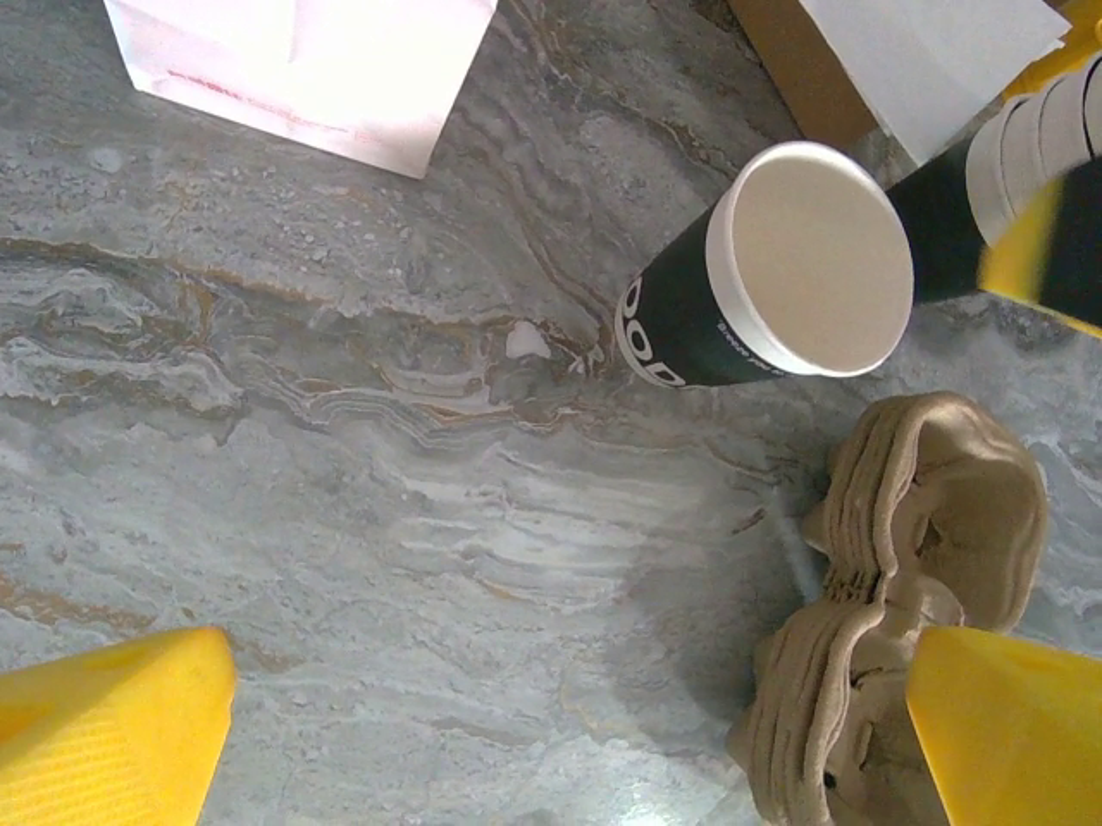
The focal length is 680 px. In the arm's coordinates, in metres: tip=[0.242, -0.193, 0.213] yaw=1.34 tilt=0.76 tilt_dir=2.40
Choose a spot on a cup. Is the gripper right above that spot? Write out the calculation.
Cup: pixel (811, 258)
Going straight down, the gripper lands at: (363, 590)
Error right in the picture ≈ 0.140 m
Error up in the picture ≈ 0.122 m
Picture right, in the arm's axes = (cos(yaw), sin(yaw)) = (cos(1.34), sin(1.34)) = (0.229, 0.973)
Picture up, in the arm's axes = (-sin(yaw), cos(yaw)) = (-0.973, 0.229)
Move = error right × picture right + error up × picture up = 0.140 × (0.229, 0.973) + 0.122 × (-0.973, 0.229) = (-0.087, 0.164) m
New position = tip + move = (0.242, -0.193) + (-0.087, 0.164) = (0.155, -0.029) m
Length of the move = √((-0.087)² + 0.164²) = 0.186 m
Lined up (within 0.02 m)? 0.186 ≥ 0.02, so no
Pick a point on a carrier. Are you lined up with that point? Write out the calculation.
Carrier: pixel (930, 518)
Going straight down, the gripper lands at: (363, 590)
Error right in the picture ≈ 0.286 m
Error up in the picture ≈ 0.031 m
Picture right, in the arm's axes = (cos(yaw), sin(yaw)) = (cos(1.34), sin(1.34)) = (0.229, 0.973)
Picture up, in the arm's axes = (-sin(yaw), cos(yaw)) = (-0.973, 0.229)
Move = error right × picture right + error up × picture up = 0.286 × (0.229, 0.973) + 0.031 × (-0.973, 0.229) = (0.035, 0.285) m
New position = tip + move = (0.242, -0.193) + (0.035, 0.285) = (0.277, 0.092) m
Length of the move = √(0.035² + 0.285²) = 0.287 m
Lined up (within 0.02 m)? 0.287 ≥ 0.02, so no
